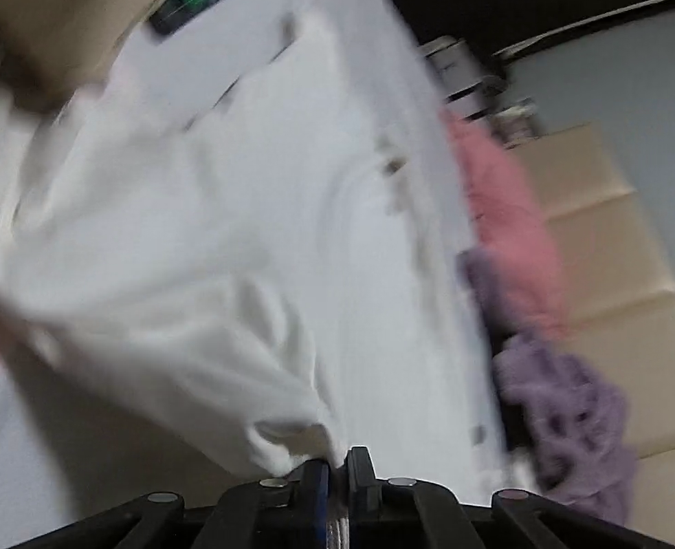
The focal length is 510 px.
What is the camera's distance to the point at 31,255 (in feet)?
0.468

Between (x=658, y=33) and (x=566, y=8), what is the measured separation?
1.751 ft

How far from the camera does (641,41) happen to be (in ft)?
7.215

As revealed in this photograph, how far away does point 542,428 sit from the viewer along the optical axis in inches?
28.89

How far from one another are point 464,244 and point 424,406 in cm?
61.4

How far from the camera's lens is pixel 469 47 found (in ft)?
7.720

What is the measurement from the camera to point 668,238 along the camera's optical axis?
151.9 cm

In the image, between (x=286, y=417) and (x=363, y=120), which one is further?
(x=363, y=120)

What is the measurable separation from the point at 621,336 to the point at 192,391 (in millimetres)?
1516

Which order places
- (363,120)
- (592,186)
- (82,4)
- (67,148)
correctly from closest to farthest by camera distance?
(82,4)
(67,148)
(363,120)
(592,186)

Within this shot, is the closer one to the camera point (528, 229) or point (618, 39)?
point (528, 229)

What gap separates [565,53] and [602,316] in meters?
1.758

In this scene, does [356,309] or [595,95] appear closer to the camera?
[356,309]

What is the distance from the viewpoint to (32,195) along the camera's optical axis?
5.98 inches

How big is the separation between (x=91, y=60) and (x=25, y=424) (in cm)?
12.5

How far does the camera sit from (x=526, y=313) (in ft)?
4.369

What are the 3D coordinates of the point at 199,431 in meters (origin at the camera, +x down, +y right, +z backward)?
(0.046, -0.041, -0.144)

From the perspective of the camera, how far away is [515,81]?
250.9 centimetres

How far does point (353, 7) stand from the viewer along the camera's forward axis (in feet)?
2.998

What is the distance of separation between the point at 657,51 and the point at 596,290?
1595mm

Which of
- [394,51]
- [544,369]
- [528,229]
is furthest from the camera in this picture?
[528,229]

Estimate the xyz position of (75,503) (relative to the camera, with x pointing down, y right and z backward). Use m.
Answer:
(0.075, -0.090, -0.145)

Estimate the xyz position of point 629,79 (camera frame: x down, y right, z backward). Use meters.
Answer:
(-1.000, 1.411, -2.094)
